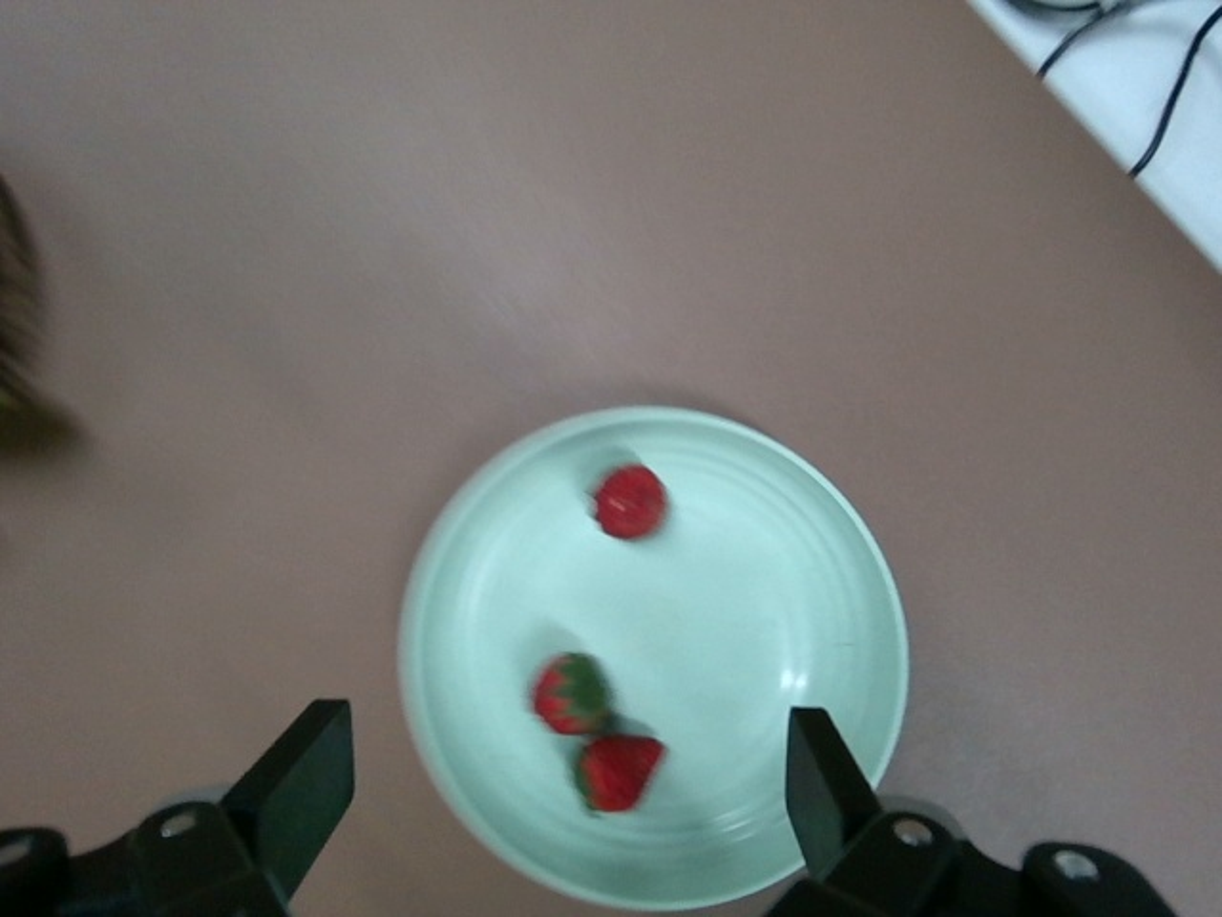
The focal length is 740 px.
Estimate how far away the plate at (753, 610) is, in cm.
29.6
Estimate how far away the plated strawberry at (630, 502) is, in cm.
30.0
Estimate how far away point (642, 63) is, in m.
0.314
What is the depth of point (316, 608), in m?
0.326
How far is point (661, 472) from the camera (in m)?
0.307
